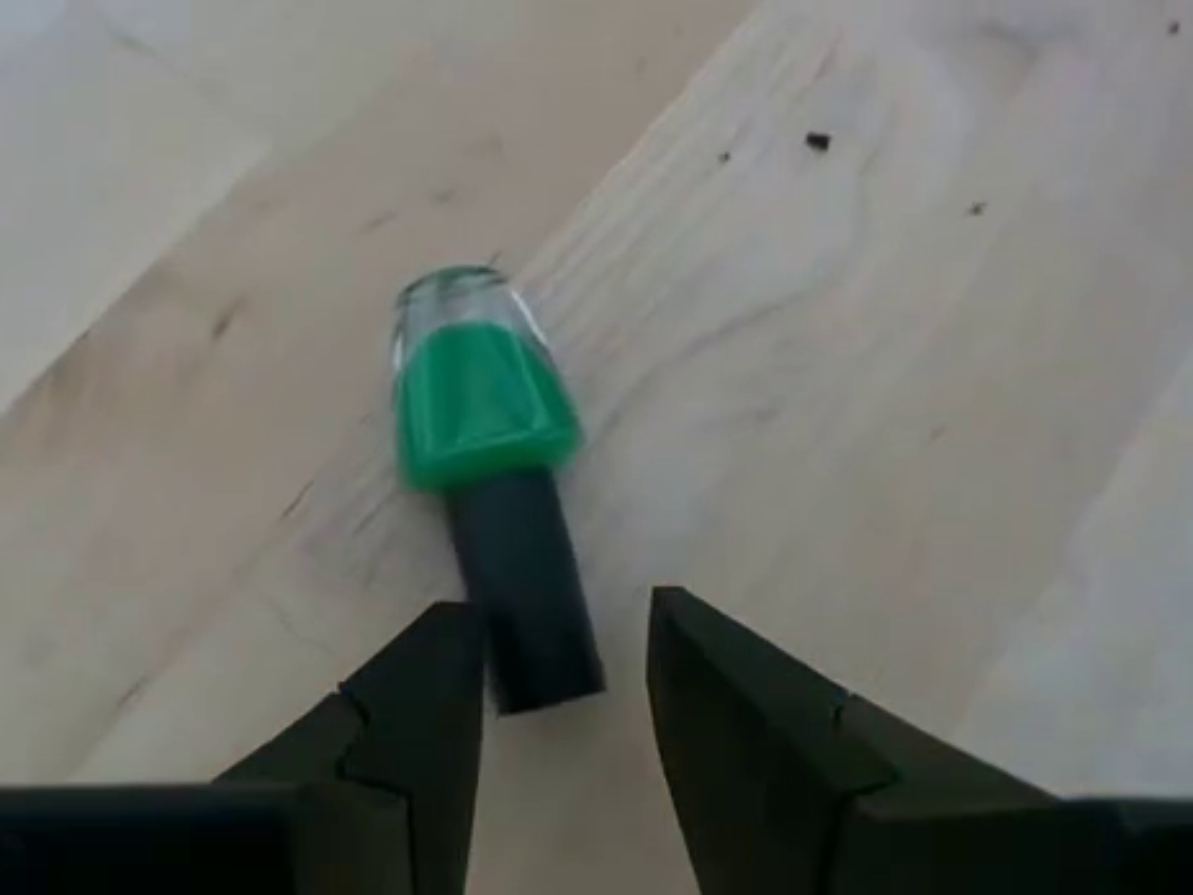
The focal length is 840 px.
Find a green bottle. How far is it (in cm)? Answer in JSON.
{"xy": [487, 410], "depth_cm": 11.5}
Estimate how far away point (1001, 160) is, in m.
0.144
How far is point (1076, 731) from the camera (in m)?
0.118
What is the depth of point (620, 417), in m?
0.130
